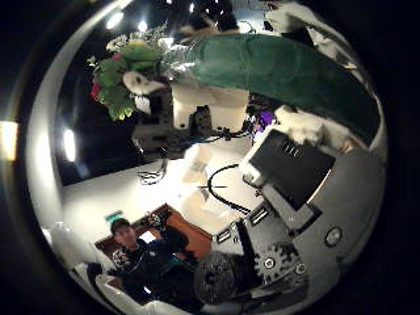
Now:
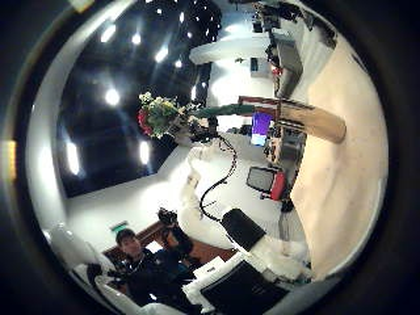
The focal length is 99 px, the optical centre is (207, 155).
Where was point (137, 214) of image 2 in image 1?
[132, 203]
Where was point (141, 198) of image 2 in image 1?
[137, 187]
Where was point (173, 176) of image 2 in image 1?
[171, 166]
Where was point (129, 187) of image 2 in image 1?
[126, 175]
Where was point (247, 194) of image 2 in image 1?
[243, 190]
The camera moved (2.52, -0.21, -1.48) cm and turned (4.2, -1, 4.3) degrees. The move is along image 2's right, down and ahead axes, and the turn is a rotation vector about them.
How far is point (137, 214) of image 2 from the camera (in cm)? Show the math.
Same point in image 1: (132, 203)
Lens distortion: too large to triangulate
Estimated depth ≈ 150.5 cm
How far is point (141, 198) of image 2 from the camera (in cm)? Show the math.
Same point in image 1: (137, 187)
Lens distortion: too large to triangulate
Estimated depth ≈ 192.1 cm
